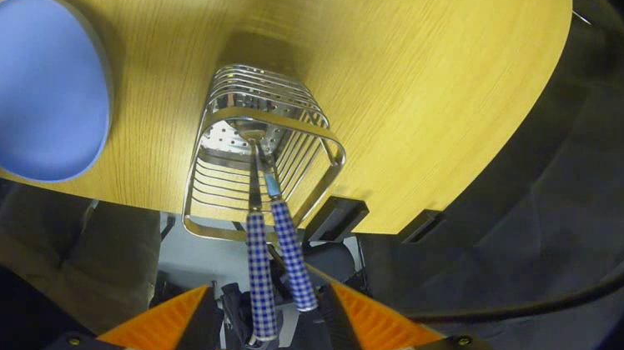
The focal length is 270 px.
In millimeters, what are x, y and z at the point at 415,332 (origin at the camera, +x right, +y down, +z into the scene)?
(44, 70, 86)

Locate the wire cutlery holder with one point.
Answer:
(223,139)

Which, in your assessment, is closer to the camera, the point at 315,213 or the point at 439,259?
the point at 315,213

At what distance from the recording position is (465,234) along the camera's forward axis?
71.5 centimetres

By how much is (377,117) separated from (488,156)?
21.8cm

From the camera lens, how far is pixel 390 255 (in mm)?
1033

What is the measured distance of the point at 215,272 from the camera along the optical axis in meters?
1.455

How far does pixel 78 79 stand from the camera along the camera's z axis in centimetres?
14.4

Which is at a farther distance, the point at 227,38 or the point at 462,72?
the point at 462,72

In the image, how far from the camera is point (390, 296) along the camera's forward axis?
0.982 metres

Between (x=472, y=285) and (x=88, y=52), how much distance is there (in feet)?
3.139

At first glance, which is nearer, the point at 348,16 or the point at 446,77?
the point at 348,16

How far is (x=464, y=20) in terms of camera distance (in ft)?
0.596

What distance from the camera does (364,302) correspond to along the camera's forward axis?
0.114 metres

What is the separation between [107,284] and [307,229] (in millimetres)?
334

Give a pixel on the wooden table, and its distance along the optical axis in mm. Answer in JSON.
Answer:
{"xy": [400, 42], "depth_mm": 197}

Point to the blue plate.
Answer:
[28, 87]

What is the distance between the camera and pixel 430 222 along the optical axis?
406mm

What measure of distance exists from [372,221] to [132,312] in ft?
1.365

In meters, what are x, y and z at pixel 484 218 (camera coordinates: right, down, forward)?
(0.492, 0.132, 0.652)
